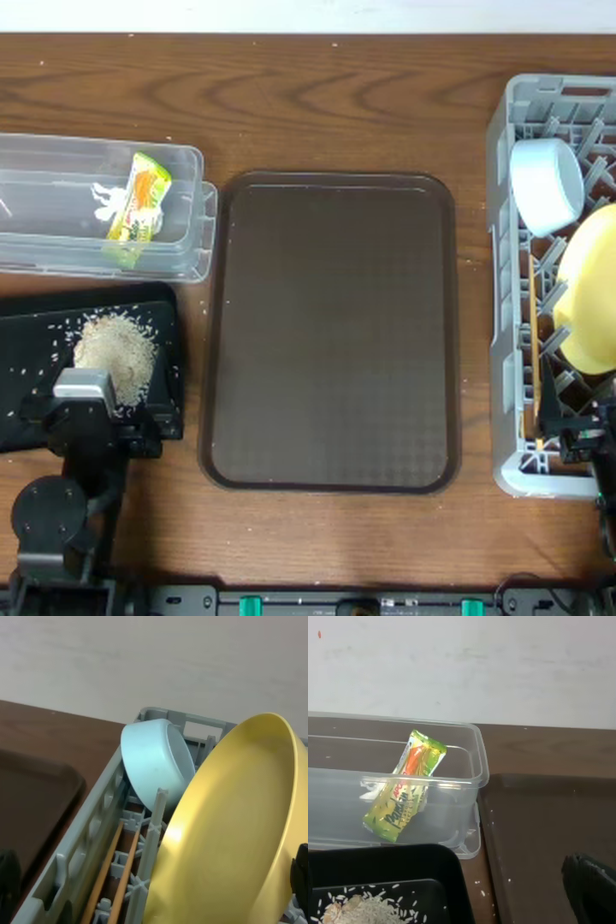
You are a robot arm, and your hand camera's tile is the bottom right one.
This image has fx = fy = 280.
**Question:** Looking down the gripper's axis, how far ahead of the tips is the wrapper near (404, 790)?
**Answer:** Close to 15.8 cm.

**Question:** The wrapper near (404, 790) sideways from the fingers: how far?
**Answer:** From here, 3.0 cm to the left.

